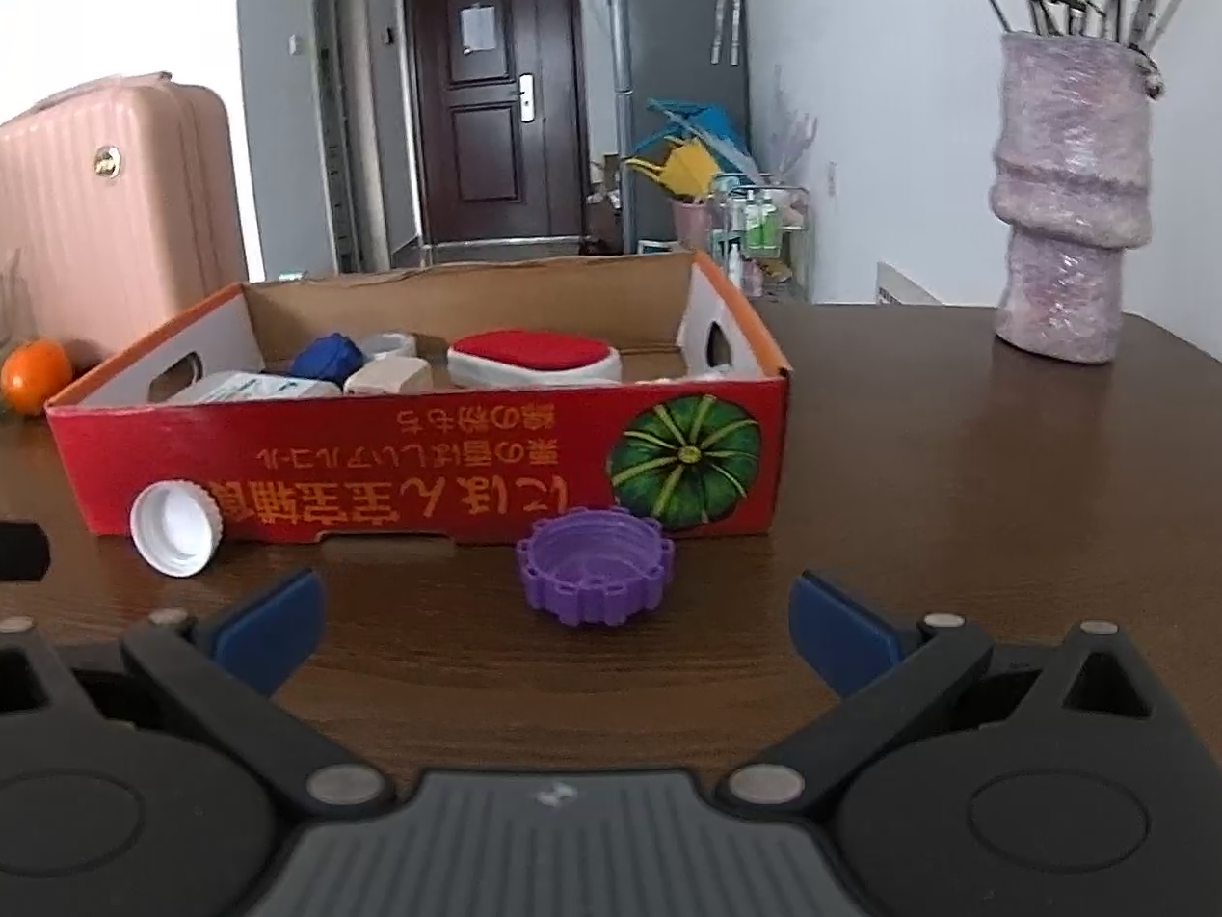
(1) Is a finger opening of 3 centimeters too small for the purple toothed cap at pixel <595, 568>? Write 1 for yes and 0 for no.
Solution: 1
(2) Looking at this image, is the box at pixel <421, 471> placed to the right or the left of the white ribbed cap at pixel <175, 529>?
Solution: Right.
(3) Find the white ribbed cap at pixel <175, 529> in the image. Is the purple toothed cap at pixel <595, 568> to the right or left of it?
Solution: Right.
